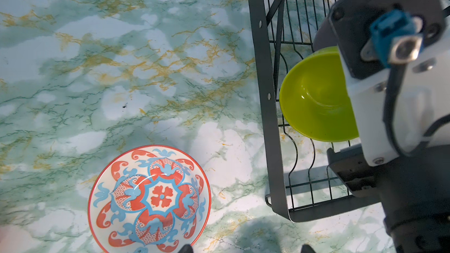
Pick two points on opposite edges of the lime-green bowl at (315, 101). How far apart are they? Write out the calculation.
Real size ≈ 10.1 cm
Opposite edges: (304, 58), (324, 141)
Size in the image = √((324 - 304)² + (141 - 58)²) = 85 px
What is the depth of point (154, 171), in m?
0.24
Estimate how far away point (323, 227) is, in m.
0.32
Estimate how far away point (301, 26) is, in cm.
33.6
